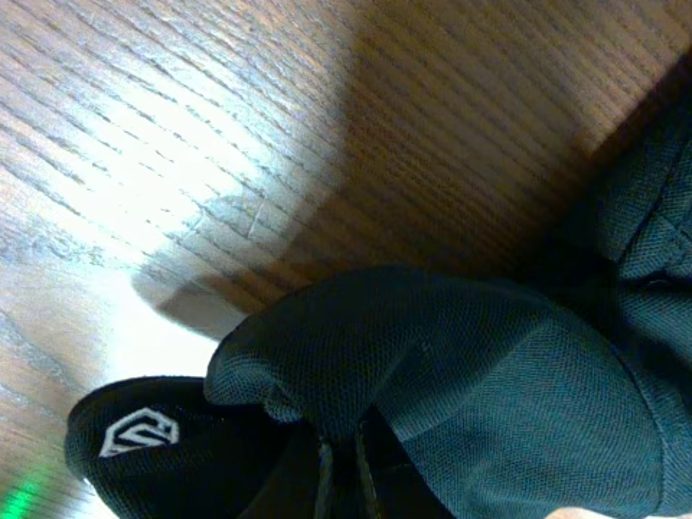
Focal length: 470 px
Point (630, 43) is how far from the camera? 12.7 cm
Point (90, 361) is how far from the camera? 16.6 cm
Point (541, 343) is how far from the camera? 12.3 cm
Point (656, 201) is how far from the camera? 13.9 cm
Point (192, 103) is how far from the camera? 12.9 cm
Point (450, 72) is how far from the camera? 12.8 cm
